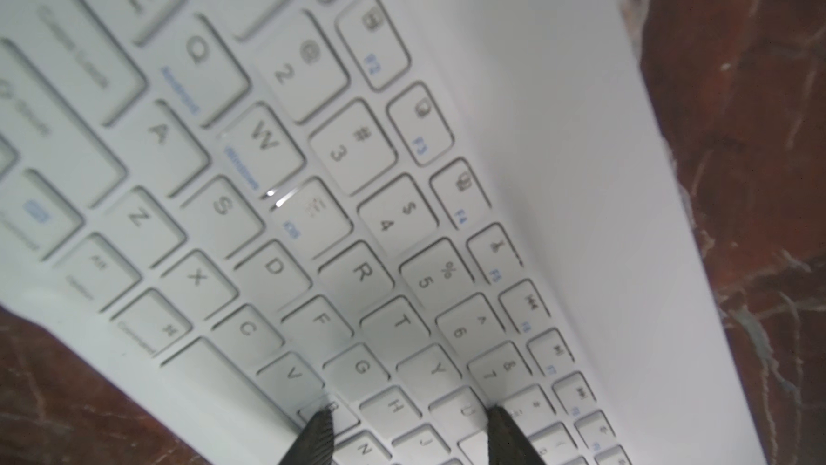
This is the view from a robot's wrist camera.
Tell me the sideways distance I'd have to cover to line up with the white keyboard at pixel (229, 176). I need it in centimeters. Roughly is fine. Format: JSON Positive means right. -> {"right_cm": -4}
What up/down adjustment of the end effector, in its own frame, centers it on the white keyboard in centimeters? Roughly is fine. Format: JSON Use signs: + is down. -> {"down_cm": -7}
